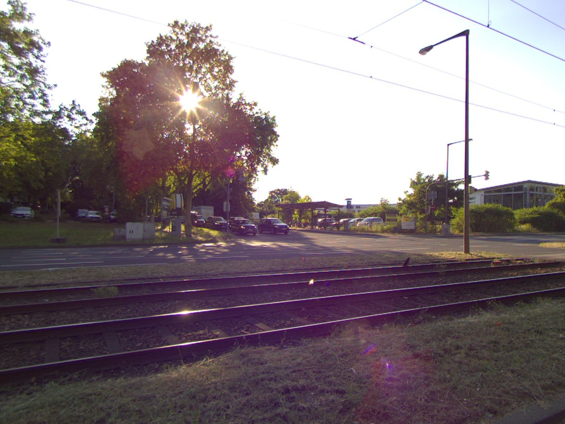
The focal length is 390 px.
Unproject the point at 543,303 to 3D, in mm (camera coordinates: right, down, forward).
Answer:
(4346, 1461, 6547)

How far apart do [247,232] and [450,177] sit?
1022 inches

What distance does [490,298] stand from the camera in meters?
7.07

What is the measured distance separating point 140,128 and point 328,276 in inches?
957

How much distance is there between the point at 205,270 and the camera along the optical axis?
10.4 metres

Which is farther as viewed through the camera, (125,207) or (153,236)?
(125,207)

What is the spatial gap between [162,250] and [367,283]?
12153 millimetres

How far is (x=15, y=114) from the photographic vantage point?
27.8 meters

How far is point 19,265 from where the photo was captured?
39.0 ft

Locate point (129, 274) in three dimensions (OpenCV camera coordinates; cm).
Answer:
(-378, 149, 956)

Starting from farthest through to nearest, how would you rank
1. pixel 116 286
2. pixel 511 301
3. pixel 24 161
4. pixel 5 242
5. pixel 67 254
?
pixel 24 161, pixel 5 242, pixel 67 254, pixel 116 286, pixel 511 301

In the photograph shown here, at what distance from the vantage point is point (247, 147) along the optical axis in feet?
134

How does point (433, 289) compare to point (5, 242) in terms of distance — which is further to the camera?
point (5, 242)

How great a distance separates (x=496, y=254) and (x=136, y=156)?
2398cm

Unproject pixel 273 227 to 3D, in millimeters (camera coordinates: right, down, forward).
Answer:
(-902, 1498, 40555)

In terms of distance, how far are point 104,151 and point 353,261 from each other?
4094 centimetres

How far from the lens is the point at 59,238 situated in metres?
23.9

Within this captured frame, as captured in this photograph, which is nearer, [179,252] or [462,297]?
[462,297]

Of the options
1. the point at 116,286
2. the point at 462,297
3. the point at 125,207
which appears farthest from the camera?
the point at 125,207

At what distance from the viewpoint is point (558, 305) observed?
20.3 ft

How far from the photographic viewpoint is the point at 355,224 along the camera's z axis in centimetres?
4604

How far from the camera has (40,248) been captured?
19.3m

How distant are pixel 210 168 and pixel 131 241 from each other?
46.9 ft
